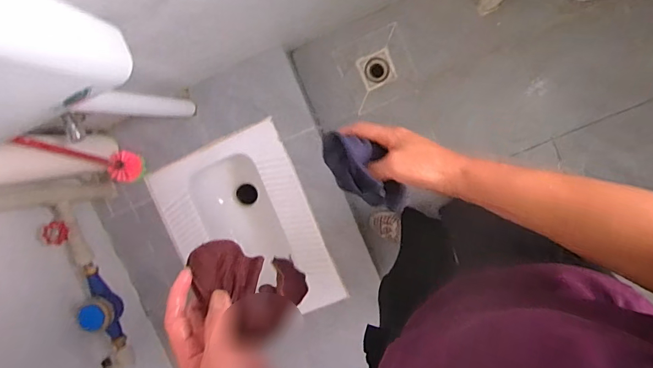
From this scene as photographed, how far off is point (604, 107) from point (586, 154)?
0.149 meters

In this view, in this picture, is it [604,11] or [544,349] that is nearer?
[544,349]

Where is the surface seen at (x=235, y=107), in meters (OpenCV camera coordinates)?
(-0.265, -0.223, 1.218)

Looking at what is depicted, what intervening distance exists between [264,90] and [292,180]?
0.884 ft

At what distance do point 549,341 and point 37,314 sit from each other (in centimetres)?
123.2

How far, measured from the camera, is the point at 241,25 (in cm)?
105.9

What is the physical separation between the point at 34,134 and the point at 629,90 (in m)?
1.624

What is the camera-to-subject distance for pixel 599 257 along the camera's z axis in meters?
0.346

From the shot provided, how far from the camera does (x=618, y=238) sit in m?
0.337

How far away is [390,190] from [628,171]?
117.9 centimetres

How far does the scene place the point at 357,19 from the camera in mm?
1207

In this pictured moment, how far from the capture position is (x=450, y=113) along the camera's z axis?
50.55 inches

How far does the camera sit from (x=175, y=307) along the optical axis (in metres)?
0.395

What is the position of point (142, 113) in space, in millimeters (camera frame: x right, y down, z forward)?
(-525, -202, 1198)

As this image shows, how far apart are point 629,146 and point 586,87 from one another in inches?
9.32

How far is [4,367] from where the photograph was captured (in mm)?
1022

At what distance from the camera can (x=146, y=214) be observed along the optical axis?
4.411 ft

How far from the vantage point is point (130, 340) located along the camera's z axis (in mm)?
1173

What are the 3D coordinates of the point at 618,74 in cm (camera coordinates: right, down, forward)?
(86.3, -32.3, 123.7)

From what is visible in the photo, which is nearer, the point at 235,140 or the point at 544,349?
the point at 544,349

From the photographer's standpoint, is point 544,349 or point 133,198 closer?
point 544,349
